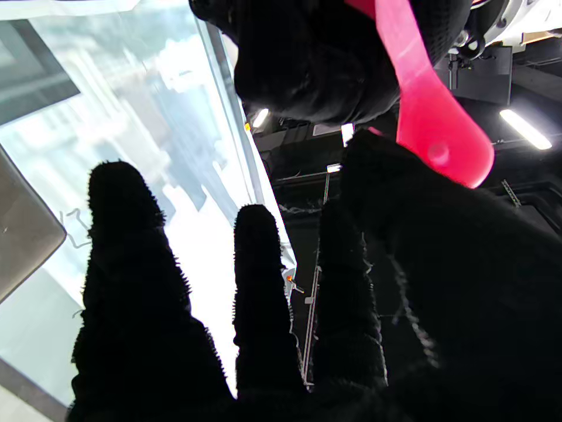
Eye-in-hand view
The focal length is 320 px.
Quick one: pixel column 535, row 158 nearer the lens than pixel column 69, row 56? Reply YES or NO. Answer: NO
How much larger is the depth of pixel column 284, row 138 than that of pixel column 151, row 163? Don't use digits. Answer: four hundred fifteen centimetres
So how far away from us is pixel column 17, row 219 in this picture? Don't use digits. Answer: forty-two centimetres
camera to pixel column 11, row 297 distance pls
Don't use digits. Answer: thirty-nine centimetres
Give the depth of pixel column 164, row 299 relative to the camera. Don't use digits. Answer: nine centimetres
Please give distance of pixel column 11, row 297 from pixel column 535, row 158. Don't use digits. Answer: four hundred sixty-three centimetres
